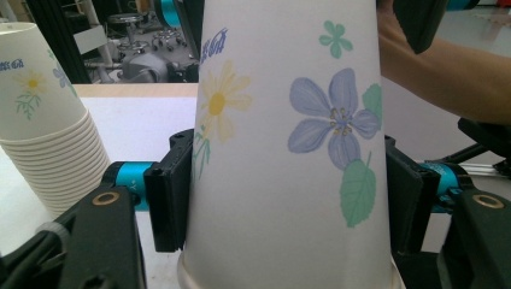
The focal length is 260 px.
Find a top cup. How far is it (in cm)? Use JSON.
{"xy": [41, 105], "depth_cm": 20.8}
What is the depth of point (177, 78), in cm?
201.6
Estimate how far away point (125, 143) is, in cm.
38.5
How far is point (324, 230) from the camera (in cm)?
6.5
